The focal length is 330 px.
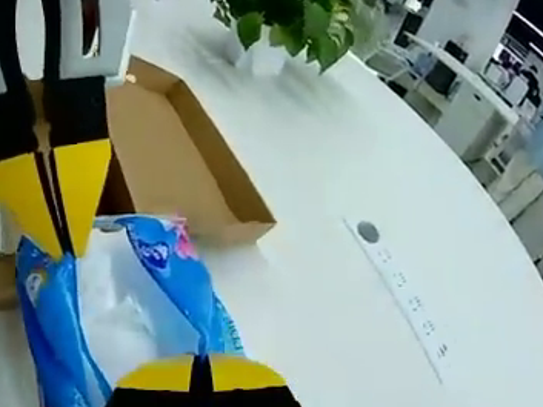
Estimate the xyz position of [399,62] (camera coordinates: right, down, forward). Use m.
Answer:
(1.210, -1.252, 2.588)

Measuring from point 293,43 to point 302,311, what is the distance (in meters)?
0.496

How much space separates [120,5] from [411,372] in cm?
44.1

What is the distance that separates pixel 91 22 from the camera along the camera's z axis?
0.291ft

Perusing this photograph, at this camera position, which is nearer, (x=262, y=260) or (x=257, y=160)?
(x=262, y=260)

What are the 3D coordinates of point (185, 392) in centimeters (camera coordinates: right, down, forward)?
(-2.1, 5.2, 7.5)

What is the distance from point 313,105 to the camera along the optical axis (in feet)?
2.240

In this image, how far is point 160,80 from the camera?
0.463m

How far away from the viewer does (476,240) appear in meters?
0.594

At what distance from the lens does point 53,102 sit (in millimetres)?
85

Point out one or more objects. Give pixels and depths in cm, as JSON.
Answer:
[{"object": "box", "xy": [169, 142], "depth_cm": 38.5}, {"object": "power strip", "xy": [408, 295], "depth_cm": 42.0}, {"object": "table", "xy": [354, 311], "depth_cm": 37.1}, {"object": "pack", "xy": [123, 311], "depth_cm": 11.8}]

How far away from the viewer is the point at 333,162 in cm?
55.7

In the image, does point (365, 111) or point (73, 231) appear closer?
point (73, 231)

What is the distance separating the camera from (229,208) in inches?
15.15

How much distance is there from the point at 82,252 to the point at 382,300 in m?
0.379

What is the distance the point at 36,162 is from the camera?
85 millimetres

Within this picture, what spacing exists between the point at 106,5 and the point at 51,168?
0.061 meters

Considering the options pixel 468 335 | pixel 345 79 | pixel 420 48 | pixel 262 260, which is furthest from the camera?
pixel 420 48
